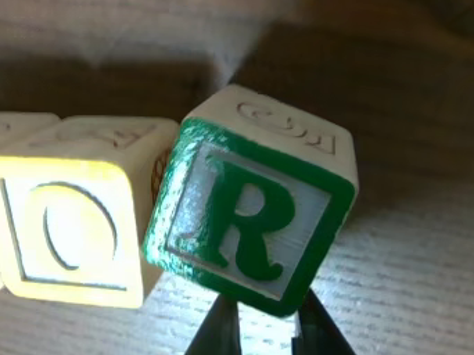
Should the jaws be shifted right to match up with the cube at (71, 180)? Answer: No
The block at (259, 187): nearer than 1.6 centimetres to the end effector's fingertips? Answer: No
